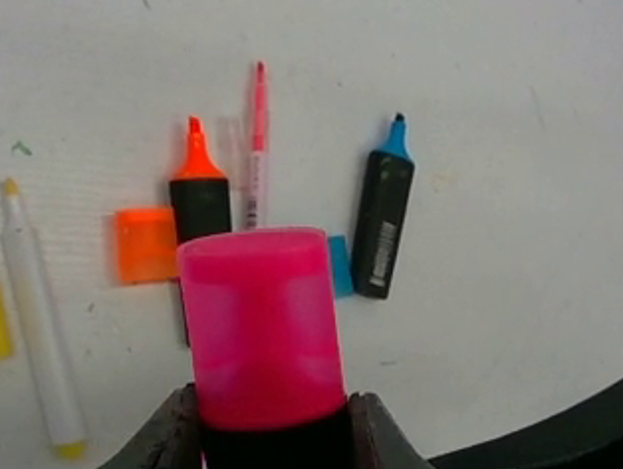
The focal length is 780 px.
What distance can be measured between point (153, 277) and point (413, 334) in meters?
0.155

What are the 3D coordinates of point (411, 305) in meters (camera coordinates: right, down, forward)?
(0.055, 0.039, 0.418)

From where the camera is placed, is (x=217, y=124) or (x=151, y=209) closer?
(x=151, y=209)

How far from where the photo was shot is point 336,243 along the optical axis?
38.2 cm

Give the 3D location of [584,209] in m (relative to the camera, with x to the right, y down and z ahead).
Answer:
(0.182, -0.016, 0.514)

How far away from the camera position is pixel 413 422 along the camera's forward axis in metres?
0.409

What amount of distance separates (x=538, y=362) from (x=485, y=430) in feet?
0.201

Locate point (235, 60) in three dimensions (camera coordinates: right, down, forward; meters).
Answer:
(-0.036, -0.082, 0.374)

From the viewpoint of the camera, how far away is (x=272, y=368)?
5.12 inches

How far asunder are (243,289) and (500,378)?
353 millimetres

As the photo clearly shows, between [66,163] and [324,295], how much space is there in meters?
0.219

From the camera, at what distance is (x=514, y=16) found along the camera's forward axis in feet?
1.625

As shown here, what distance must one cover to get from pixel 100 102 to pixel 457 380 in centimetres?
24.0

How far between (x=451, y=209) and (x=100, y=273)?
0.207m

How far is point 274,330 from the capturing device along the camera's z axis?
0.424 ft

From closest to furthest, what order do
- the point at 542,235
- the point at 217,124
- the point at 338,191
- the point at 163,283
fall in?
the point at 163,283, the point at 217,124, the point at 338,191, the point at 542,235

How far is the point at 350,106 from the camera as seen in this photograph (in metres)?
0.410

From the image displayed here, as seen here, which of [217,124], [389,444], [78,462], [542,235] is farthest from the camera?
[542,235]

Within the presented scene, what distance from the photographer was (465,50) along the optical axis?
46.6 centimetres

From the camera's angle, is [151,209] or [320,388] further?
[151,209]

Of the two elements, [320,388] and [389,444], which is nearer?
[389,444]

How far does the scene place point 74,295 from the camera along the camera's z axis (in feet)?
1.044

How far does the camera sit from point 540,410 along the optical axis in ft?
1.530
